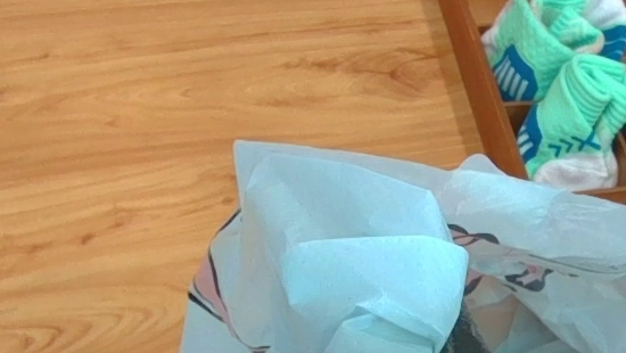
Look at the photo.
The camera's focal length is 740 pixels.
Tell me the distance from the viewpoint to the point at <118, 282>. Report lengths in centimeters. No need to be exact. It's about 51cm away.
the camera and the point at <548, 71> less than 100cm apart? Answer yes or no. yes
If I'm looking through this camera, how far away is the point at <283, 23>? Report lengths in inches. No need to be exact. About 25in.
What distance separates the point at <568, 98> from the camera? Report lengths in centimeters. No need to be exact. Its depth is about 49cm.
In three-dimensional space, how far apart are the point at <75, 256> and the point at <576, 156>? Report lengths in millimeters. approx 346mm
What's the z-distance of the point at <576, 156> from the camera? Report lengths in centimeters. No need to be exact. It's about 50cm away.
